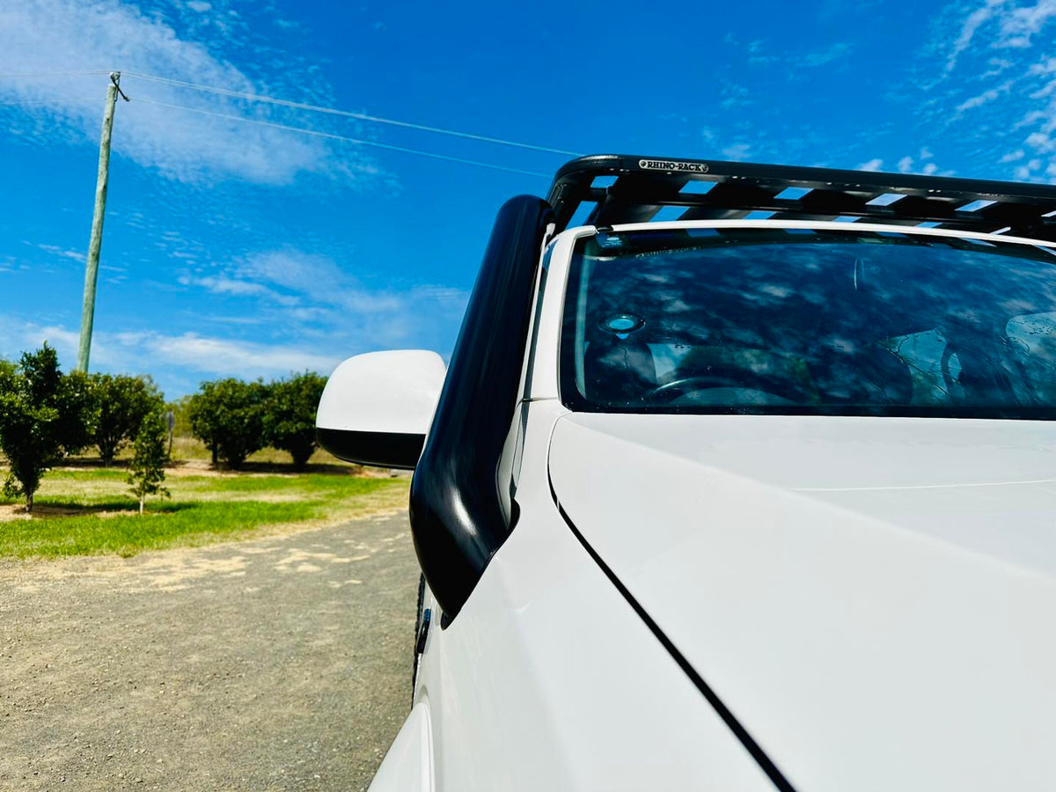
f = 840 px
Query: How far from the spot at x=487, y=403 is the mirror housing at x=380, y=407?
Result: 0.22 m
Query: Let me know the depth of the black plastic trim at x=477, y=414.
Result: 1.39 m
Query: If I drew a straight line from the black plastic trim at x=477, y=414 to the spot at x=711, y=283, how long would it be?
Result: 0.50 m
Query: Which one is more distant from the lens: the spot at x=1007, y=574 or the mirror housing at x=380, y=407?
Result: the mirror housing at x=380, y=407
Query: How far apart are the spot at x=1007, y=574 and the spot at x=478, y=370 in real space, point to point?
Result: 0.84 m
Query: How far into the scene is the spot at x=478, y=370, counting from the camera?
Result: 1.41 m
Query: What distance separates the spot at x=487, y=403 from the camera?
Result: 1.39 m
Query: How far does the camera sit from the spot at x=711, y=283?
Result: 1.53 m
